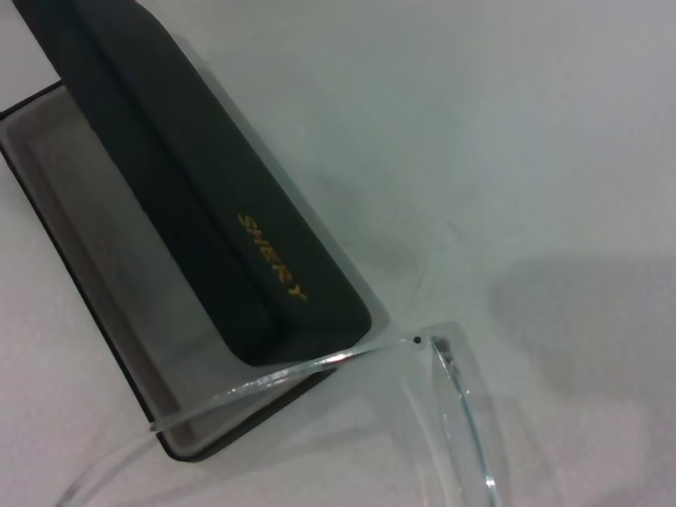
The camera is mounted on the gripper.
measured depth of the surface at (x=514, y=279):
24.0 centimeters
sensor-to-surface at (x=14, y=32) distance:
28.8 centimeters
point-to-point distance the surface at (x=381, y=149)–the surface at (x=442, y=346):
8.4 centimeters
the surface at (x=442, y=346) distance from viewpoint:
23.2 centimeters
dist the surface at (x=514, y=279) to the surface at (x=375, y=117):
8.8 centimeters
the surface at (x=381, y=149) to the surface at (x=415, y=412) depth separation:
3.7 centimeters
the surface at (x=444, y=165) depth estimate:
25.8 centimeters
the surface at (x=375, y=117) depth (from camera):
26.7 centimeters
